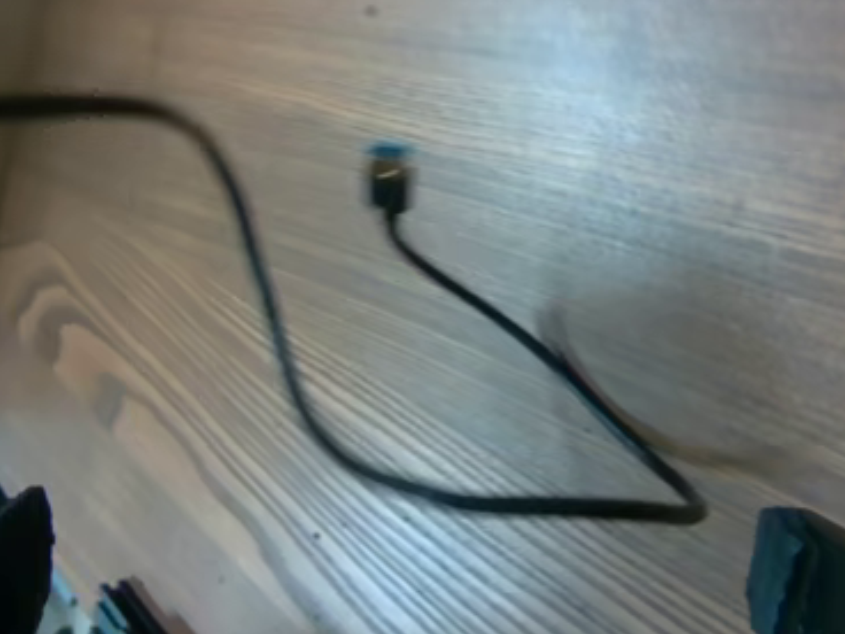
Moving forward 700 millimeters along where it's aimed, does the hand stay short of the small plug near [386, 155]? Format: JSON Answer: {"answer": false}
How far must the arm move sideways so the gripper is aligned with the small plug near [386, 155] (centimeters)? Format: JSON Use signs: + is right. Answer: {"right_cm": -1.6}
